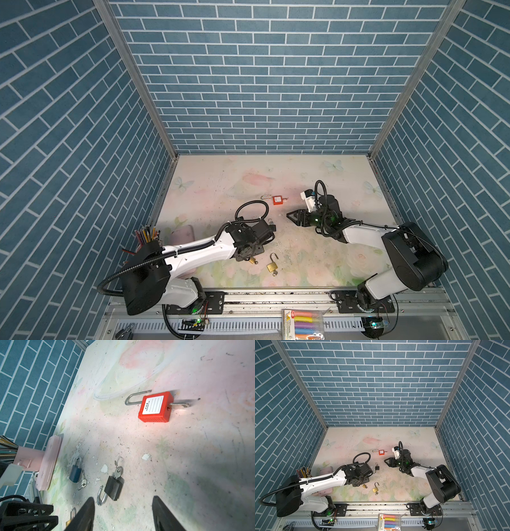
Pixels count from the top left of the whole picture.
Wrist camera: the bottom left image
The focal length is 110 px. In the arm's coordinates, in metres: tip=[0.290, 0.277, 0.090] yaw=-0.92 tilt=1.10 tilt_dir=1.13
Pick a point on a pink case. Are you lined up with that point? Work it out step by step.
Pink case: at (48, 462)
Spot straight below the gripper: (158, 499)
Offset right in the image: about -0.408 m
Offset up in the image: about 0.111 m
Image right, in the arm's axes = (cos(yaw), sin(yaw)) = (cos(-0.92), sin(-0.92)) = (0.606, -0.796)
Image up, in the arm's axes = (-sin(yaw), cos(yaw)) = (0.796, 0.606)
Move = offset right * image right + offset up * image up = -0.408 * (0.606, -0.796) + 0.111 * (0.796, 0.606) = (-0.159, 0.392) m
New position = tip + move = (0.290, 0.277) + (-0.159, 0.392) = (0.131, 0.669) m
Distance to move = sqrt((-0.159)^2 + 0.392^2) = 0.423 m
Lined up (within 0.02 m)? 0.423 >= 0.02, so no
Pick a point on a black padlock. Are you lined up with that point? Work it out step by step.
Black padlock: at (114, 488)
Spot straight below the gripper: (158, 499)
Offset right in the image: about -0.069 m
Offset up in the image: about 0.015 m
Image right, in the arm's axes = (cos(yaw), sin(yaw)) = (cos(-0.92), sin(-0.92)) = (0.606, -0.796)
Image up, in the arm's axes = (-sin(yaw), cos(yaw)) = (0.796, 0.606)
Move = offset right * image right + offset up * image up = -0.069 * (0.606, -0.796) + 0.015 * (0.796, 0.606) = (-0.030, 0.064) m
New position = tip + move = (0.290, 0.277) + (-0.030, 0.064) = (0.260, 0.341) m
Distance to move = sqrt((-0.030)^2 + 0.064^2) = 0.071 m
Lined up (within 0.02 m)? 0.071 >= 0.02, so no
